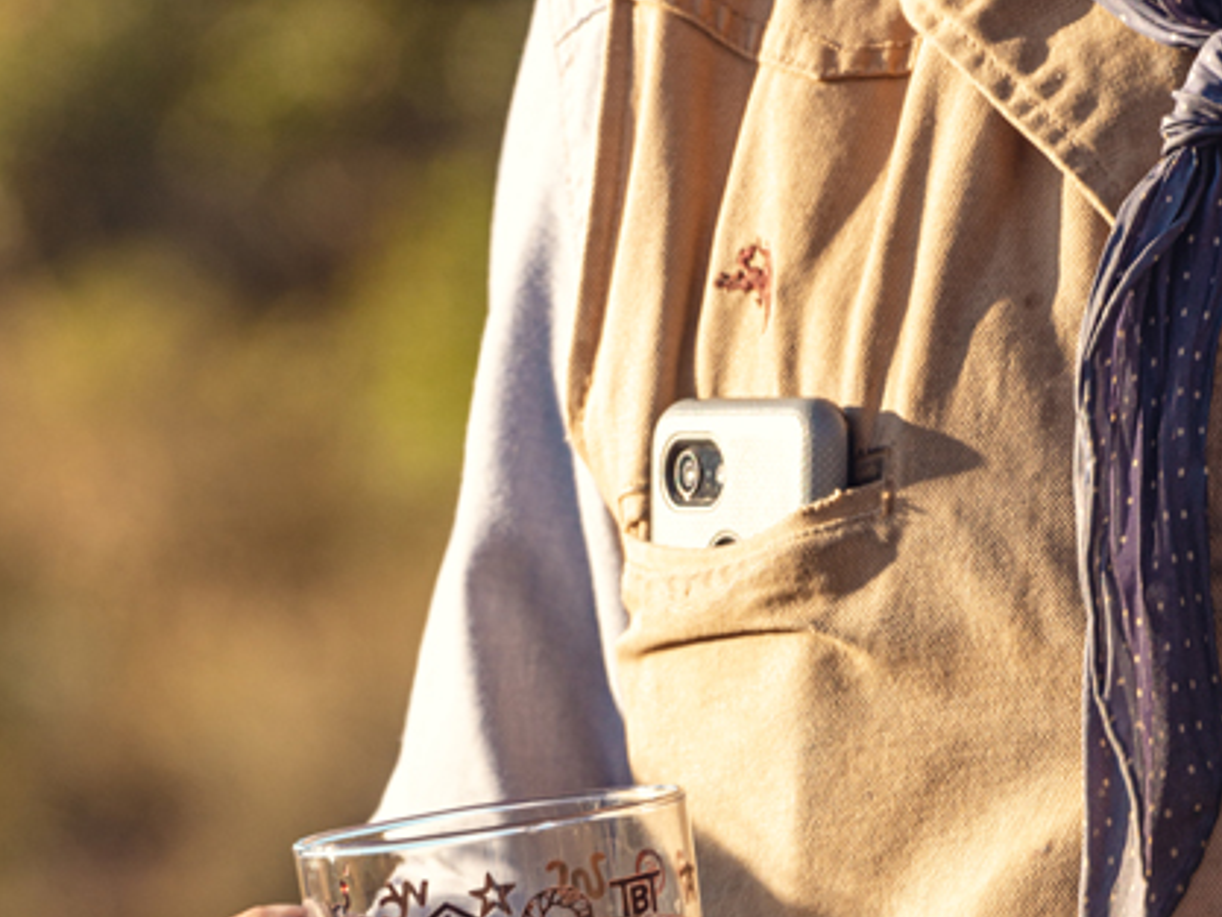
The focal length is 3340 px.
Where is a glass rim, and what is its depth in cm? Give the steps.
Pixel: (482, 821)
Edge pixels: (291, 848), (681, 792)
Size in the image = sqrt((681 - 291)**2 + (848 - 792)**2) = 394 px
Physical size ~ 8.8 cm
Depth = focal length * physical size / size in the image = 3340 * 8.8 / 394 = 74.6 cm
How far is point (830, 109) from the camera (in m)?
0.822
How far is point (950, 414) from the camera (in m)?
0.785
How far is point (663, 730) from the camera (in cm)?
84.9
